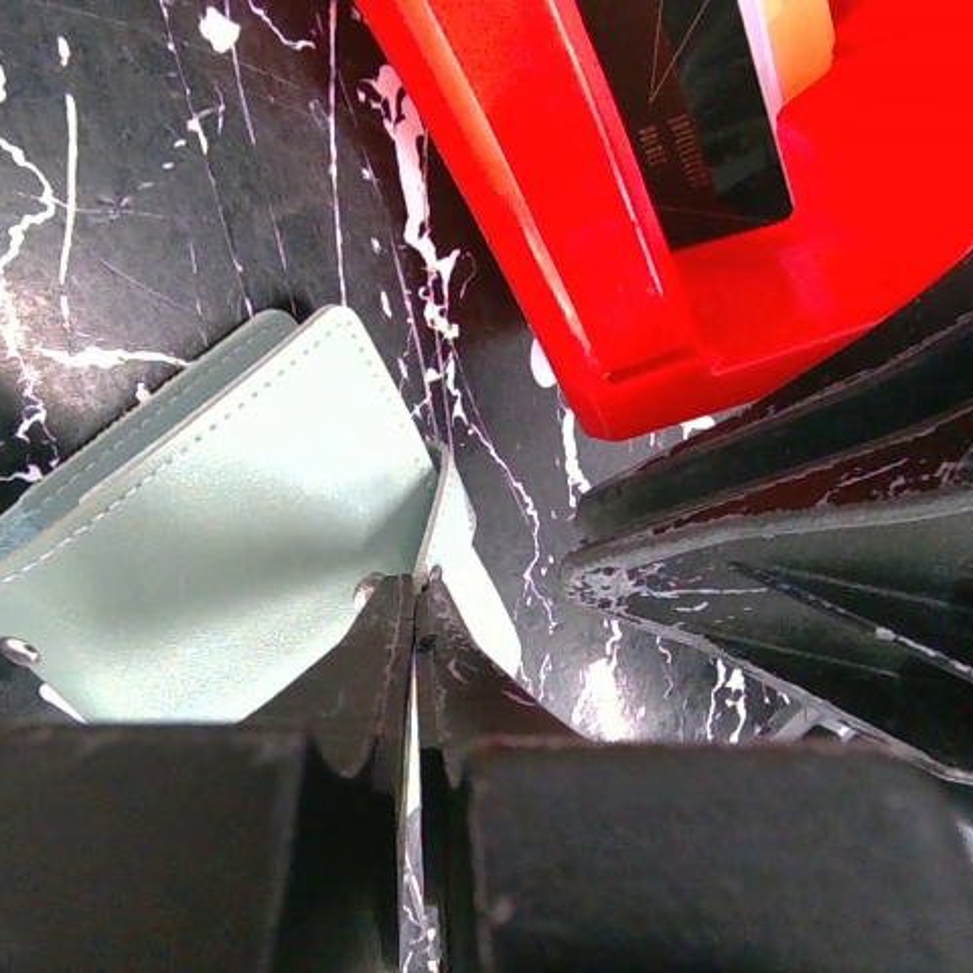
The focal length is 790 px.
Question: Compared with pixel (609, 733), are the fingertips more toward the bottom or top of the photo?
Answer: Top.

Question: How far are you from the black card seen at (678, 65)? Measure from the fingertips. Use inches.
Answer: Approximately 4.3 in.

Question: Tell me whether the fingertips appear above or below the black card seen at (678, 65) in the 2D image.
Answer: Below.

